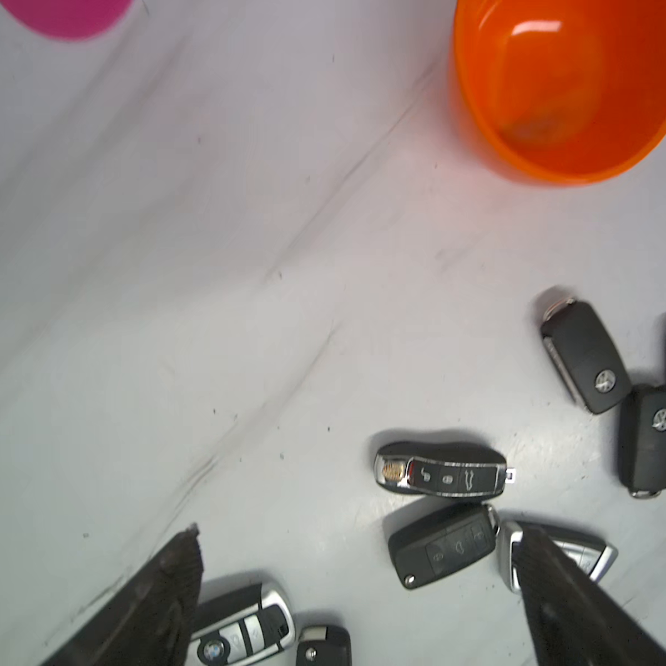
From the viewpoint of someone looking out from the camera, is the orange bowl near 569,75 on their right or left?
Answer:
right
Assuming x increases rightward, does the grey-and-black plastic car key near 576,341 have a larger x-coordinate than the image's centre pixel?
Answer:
yes
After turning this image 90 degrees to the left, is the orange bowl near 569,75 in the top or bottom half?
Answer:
top
